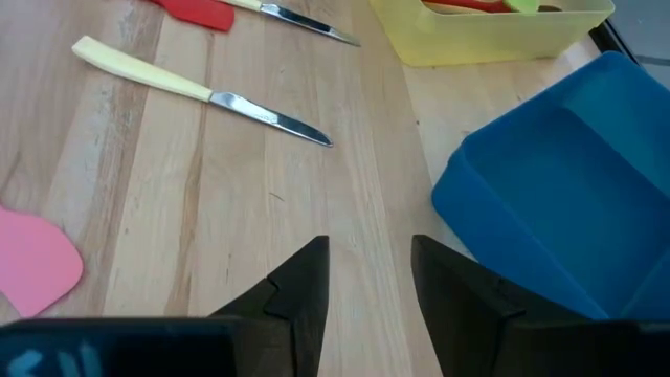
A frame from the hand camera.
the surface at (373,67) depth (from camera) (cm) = 35
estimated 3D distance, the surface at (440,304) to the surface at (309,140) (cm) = 22
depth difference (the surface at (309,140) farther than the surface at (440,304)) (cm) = 20
